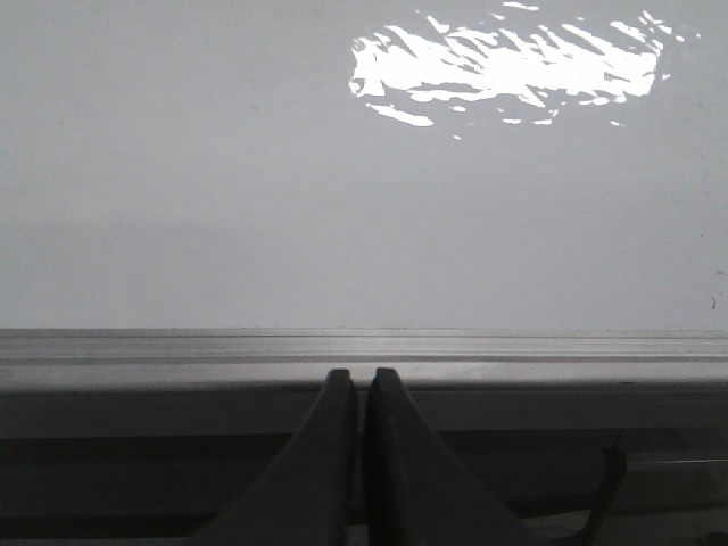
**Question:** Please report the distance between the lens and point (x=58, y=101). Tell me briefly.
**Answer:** Around 7.3 inches.

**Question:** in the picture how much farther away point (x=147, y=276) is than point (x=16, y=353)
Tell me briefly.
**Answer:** 1.2 inches more distance.

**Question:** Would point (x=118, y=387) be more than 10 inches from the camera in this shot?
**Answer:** no

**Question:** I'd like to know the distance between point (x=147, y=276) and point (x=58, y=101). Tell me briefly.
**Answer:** About 2.6 inches, straight-line.

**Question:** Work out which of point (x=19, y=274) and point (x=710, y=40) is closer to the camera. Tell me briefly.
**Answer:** That's point (x=19, y=274).

